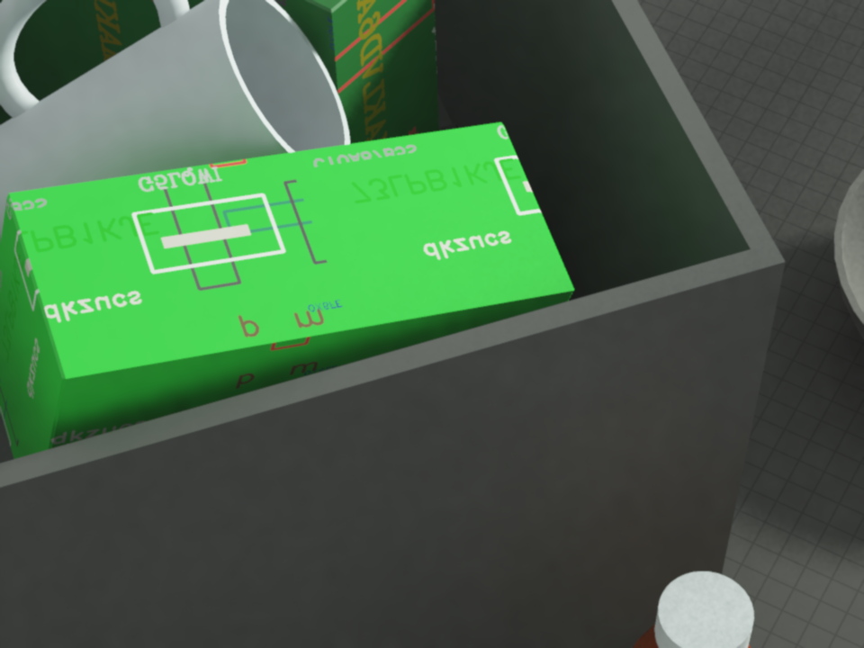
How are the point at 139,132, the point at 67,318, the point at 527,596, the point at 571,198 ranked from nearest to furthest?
the point at 67,318 < the point at 139,132 < the point at 527,596 < the point at 571,198

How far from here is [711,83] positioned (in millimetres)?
1071

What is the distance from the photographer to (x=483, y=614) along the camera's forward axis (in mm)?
840

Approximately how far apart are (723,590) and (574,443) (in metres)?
0.067

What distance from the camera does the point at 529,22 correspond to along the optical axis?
895 millimetres

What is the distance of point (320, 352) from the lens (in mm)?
713

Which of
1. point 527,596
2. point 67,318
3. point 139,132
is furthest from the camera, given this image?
point 527,596

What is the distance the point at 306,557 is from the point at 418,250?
0.364 ft

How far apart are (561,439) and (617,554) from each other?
0.089 m

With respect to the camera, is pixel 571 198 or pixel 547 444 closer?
pixel 547 444

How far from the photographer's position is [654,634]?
0.769m

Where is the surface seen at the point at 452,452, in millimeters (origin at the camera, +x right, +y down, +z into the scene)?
(6, 40, 749)

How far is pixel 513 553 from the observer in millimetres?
813

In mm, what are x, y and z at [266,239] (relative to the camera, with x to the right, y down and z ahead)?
(-49, -25, 717)

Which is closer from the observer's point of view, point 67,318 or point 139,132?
point 67,318

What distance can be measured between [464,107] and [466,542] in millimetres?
280

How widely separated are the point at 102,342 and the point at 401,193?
0.362 feet

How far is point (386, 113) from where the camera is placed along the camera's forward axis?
844 millimetres

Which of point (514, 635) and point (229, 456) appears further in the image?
point (514, 635)

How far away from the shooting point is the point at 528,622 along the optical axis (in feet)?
2.809

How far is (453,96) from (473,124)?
0.088 ft

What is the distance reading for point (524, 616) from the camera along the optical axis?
2.795 feet

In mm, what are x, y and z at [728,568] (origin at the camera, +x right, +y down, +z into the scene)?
(114, 94, 921)
